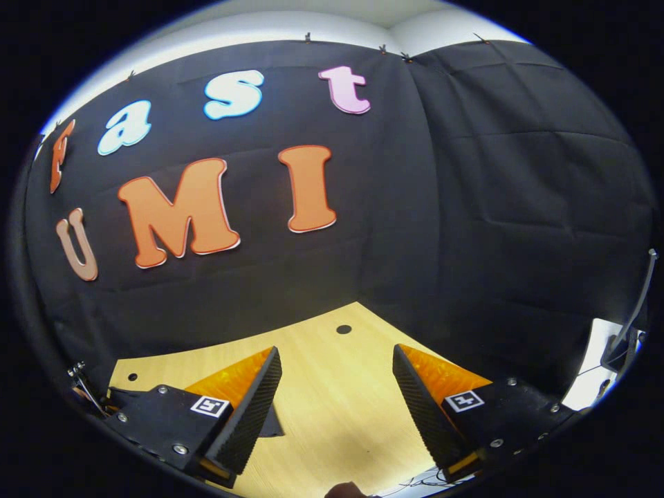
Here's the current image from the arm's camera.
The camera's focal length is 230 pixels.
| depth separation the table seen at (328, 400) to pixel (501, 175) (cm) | 20 |
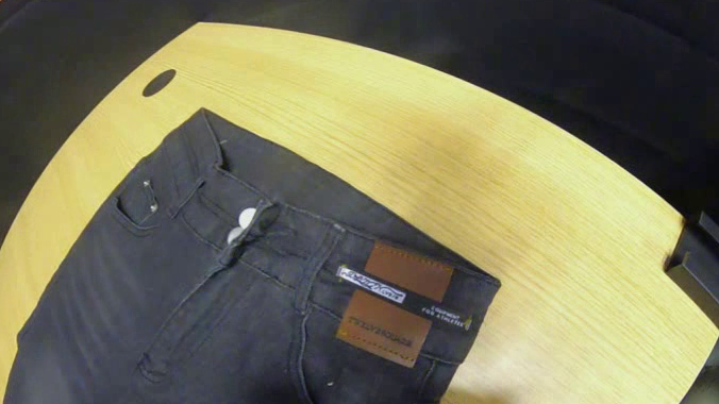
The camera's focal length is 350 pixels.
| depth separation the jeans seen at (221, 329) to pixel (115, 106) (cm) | 22 |
